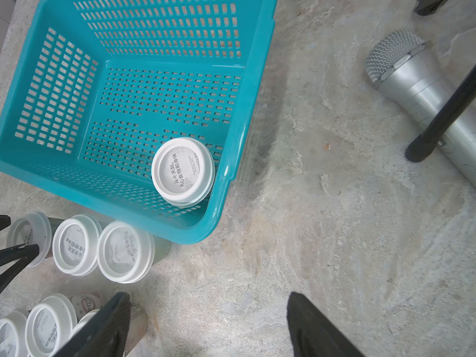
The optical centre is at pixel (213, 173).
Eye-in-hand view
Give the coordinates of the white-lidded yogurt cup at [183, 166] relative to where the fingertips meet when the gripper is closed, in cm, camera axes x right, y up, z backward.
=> (-2.9, 6.8, -13.5)
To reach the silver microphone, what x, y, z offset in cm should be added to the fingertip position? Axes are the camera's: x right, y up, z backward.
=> (19.0, 15.4, -10.5)
